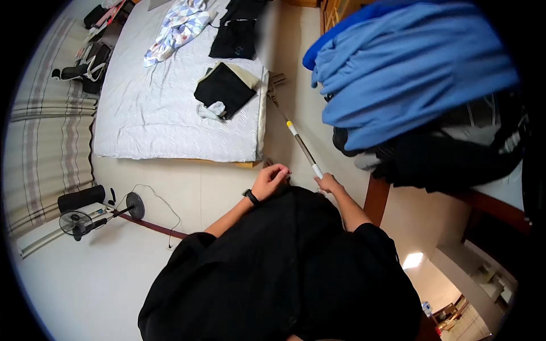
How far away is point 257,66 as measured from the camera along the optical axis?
2.941ft

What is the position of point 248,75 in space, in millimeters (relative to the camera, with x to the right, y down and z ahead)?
(-122, -597, 852)

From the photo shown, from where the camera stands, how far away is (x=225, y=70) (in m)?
0.834

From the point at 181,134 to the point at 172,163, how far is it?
0.648 metres

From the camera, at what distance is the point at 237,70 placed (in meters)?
0.831

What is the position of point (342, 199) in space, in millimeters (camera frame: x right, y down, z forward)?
(245, 65, 550)

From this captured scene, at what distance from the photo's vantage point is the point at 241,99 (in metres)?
0.897

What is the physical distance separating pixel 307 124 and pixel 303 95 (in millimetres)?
258

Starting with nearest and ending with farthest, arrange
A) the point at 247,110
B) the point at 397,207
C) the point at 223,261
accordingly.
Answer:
the point at 223,261
the point at 247,110
the point at 397,207

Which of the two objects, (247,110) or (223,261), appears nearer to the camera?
(223,261)

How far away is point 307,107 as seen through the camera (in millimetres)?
1329

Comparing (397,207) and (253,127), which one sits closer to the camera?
(253,127)

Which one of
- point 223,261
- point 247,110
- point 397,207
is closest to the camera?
point 223,261

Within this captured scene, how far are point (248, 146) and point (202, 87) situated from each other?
0.471m

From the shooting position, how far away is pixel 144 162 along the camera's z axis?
153.2cm

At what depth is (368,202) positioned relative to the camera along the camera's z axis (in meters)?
1.422

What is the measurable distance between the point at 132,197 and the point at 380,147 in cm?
236.5

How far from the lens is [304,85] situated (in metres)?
1.256

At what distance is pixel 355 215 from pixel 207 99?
94.7 cm

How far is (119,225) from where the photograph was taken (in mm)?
1348

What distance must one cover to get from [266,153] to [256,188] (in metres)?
1.287

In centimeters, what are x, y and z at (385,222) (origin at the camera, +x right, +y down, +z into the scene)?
(121.3, 44.6, 151.2)
